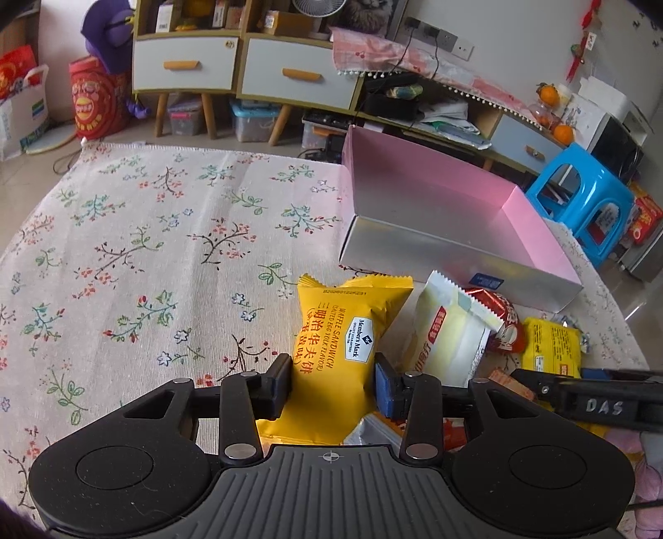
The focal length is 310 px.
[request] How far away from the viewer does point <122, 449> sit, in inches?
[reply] 2.0 in
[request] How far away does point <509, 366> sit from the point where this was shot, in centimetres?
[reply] 20.4 cm
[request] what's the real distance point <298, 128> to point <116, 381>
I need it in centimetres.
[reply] 107.8 cm
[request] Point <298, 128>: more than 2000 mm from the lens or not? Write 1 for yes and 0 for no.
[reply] 0
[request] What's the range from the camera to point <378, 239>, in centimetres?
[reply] 20.9 cm
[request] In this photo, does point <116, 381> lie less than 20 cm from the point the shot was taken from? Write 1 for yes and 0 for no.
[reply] 1
